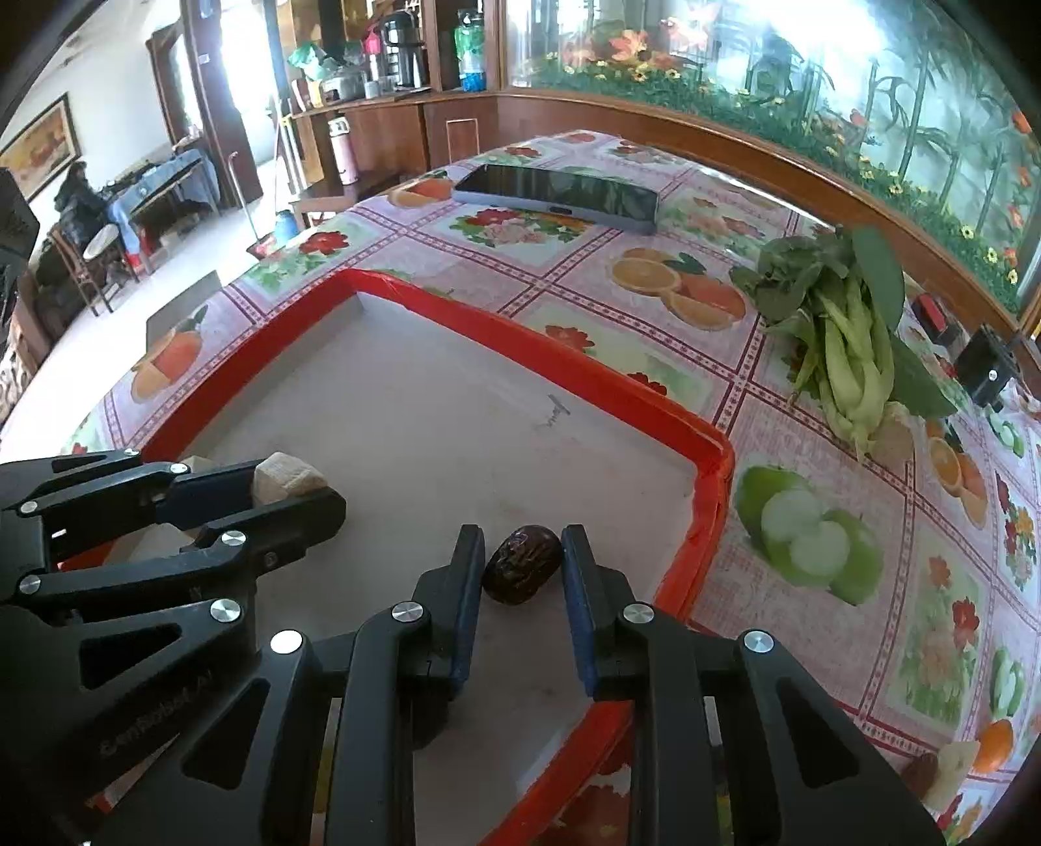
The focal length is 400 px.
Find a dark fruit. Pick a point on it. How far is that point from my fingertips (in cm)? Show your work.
Where the fingertips would meet: at (520, 544), depth ≈ 12.9 cm
Dark fruit: at (529, 556), depth ≈ 11.2 cm
Forward = object depth - fingertip depth = 11.2 - 12.9 = -1.7 cm
Right of the fingertips ≈ 0.2 cm
Down from the fingertips ≈ -0.1 cm
Total distance = sqrt(forward^2 + right^2 + down^2) = sqrt((-1.7)^2 + 0.2^2 + (-0.1)^2) = 1.7 cm
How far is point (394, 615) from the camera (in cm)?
7.6
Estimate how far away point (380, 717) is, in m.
0.050
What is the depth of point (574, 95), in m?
0.815
